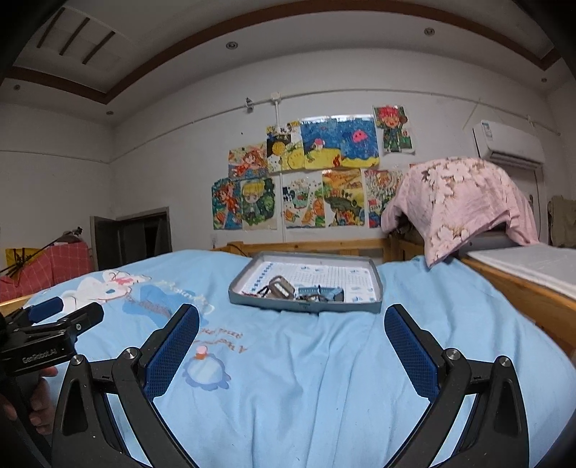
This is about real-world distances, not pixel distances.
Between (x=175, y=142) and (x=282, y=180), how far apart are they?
42.32 inches

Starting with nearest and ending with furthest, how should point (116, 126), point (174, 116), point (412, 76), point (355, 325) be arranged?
point (355, 325)
point (412, 76)
point (174, 116)
point (116, 126)

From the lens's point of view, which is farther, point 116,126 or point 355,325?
point 116,126

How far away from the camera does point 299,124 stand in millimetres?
1351

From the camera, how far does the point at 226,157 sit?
150.0cm

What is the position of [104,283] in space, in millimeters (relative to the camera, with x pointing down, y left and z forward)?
(104, 477, 413)

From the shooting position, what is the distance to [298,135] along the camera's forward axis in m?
1.36

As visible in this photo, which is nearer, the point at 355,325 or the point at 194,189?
the point at 355,325

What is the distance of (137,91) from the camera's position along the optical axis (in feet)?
4.63

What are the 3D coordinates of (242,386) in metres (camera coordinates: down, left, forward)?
(0.161, 0.054, 0.209)

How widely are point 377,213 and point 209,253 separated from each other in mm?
1038

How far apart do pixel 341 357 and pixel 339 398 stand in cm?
8.2

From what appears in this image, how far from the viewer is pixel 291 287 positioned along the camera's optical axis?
0.49m

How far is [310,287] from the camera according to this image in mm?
510

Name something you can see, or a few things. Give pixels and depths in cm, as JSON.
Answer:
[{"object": "shallow grey rectangular tray", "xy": [306, 306], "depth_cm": 44.2}, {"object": "pink floral cloth", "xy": [460, 202], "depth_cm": 49.5}, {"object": "wooden bed rail", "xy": [306, 246], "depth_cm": 138.3}]

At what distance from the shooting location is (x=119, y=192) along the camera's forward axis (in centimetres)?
186.1

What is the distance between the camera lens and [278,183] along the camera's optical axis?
1426 millimetres

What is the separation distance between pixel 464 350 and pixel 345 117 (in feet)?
4.80
